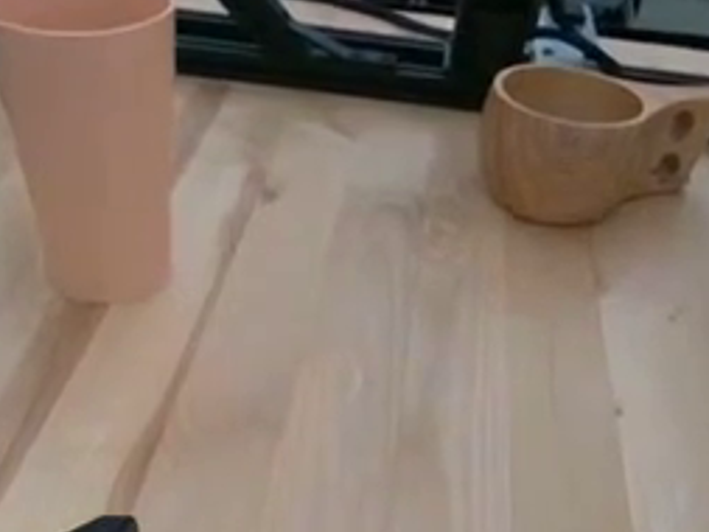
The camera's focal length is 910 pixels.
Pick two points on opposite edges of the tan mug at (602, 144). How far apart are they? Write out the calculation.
True size ≈ 8.5 cm
Edges: (593, 221), (611, 79)
Size in pixels = √((611 - 593)² + (221 - 79)²) = 143 px
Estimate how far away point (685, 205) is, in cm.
55.1
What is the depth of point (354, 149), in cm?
56.6
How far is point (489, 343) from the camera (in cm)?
42.7
